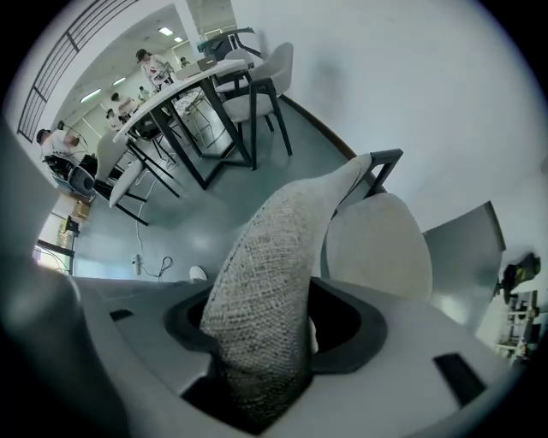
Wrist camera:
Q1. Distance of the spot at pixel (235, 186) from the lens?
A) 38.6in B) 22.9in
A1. A) 38.6in

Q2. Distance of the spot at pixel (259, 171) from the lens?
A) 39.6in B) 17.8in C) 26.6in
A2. A) 39.6in

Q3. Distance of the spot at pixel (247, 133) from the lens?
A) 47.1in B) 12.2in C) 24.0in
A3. A) 47.1in

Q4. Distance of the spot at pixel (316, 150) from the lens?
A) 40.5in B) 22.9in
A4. A) 40.5in

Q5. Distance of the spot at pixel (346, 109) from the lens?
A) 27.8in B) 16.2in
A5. A) 27.8in

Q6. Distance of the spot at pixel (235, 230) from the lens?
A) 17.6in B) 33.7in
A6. B) 33.7in

